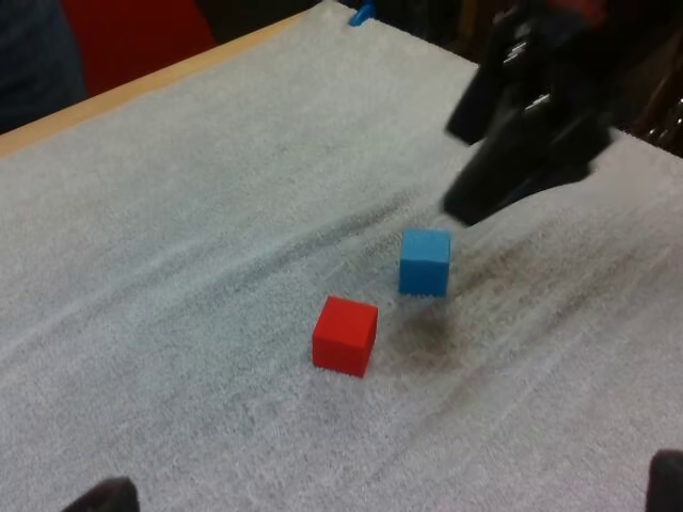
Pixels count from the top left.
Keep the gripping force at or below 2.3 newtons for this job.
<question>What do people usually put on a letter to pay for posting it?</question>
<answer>A postage stamp</answer>
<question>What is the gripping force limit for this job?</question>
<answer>2.3 newtons</answer>
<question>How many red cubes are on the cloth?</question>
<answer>Just one</answer>
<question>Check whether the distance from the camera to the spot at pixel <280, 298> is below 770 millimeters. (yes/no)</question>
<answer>Yes.</answer>
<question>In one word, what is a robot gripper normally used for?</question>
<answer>Grasping</answer>
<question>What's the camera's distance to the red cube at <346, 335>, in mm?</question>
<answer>453 millimeters.</answer>
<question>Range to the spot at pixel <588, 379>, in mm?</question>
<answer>454 millimeters.</answer>
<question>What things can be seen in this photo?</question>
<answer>A red cube, a blue cube, a pale cloth on a table and parts of a dark gripper.</answer>
